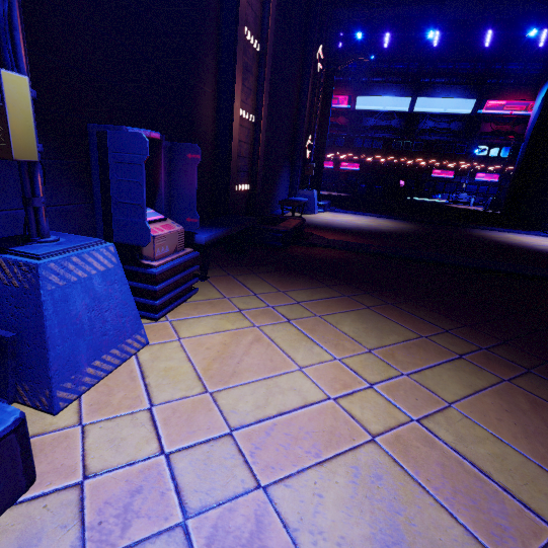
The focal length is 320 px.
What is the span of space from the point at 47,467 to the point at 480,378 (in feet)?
11.6

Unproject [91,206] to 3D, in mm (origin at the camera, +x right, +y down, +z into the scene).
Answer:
(-2362, -875, 4104)

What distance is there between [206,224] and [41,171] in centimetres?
324

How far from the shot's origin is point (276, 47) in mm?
10256

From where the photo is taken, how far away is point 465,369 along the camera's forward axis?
328 centimetres

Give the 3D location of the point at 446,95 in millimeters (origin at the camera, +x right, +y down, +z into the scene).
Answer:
(14281, -14836, 27939)

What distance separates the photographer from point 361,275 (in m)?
6.10

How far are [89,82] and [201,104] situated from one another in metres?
2.90

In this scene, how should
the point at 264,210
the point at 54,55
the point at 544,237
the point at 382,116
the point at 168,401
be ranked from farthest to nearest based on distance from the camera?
the point at 382,116 > the point at 544,237 > the point at 264,210 > the point at 54,55 > the point at 168,401

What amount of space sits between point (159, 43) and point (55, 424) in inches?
209

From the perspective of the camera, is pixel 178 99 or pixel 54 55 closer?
pixel 54 55

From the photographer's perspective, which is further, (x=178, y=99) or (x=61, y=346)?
(x=178, y=99)

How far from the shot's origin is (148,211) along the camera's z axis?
3774mm

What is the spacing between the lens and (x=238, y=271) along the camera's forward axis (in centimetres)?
555

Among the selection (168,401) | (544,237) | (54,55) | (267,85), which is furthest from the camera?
(544,237)

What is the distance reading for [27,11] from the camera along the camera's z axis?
3003 millimetres

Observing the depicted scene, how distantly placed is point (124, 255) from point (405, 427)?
3.12 meters

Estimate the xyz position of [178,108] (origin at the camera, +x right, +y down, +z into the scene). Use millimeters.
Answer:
(-1678, -2888, 5659)

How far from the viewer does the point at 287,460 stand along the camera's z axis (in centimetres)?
201

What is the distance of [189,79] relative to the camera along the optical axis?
585cm

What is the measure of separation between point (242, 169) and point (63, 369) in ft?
24.0

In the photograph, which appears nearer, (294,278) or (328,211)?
(294,278)

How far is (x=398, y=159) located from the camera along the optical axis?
43.0m
